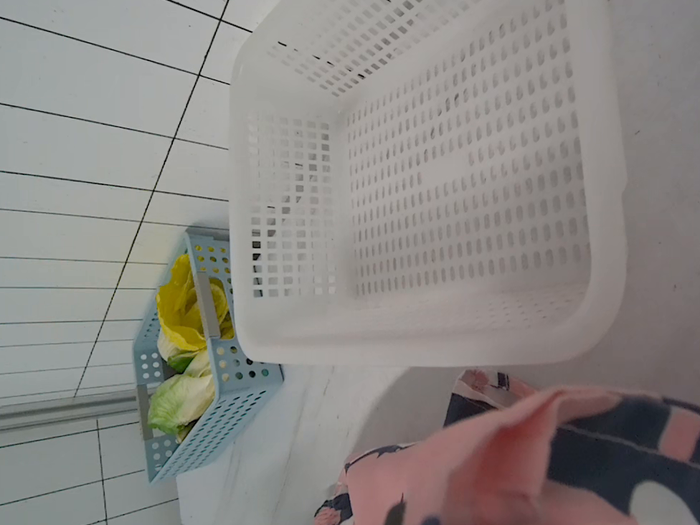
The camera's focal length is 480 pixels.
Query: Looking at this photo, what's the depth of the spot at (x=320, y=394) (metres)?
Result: 0.539 metres
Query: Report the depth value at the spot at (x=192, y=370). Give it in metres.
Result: 0.627 metres
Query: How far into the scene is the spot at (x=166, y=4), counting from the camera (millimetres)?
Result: 408 millimetres
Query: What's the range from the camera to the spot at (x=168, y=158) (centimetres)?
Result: 53.8 centimetres
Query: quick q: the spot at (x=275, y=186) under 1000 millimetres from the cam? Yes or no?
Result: Yes
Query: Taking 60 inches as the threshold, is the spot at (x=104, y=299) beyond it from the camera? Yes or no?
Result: No
